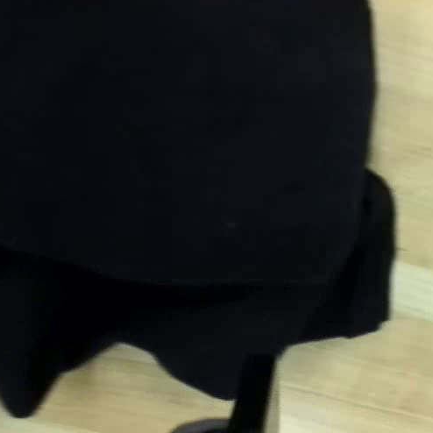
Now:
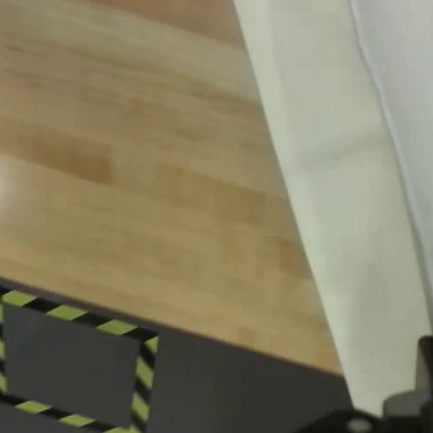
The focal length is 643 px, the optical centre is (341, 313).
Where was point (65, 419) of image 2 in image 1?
out of view
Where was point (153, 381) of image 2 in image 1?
out of view
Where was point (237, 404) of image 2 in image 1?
out of view
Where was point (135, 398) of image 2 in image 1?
out of view
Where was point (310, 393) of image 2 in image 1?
out of view
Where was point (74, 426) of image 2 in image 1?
out of view
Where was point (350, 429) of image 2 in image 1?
on the gripper
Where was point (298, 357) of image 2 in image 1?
out of view
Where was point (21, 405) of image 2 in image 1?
out of view
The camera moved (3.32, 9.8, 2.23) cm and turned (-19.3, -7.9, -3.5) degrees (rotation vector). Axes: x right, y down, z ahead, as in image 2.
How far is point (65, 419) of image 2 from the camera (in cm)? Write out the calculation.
Match in image 1: out of view, so can't triangulate
Depth ≈ 187.5 cm
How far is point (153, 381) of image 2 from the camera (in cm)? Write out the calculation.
Match in image 1: out of view, so can't triangulate
Depth ≈ 175.3 cm
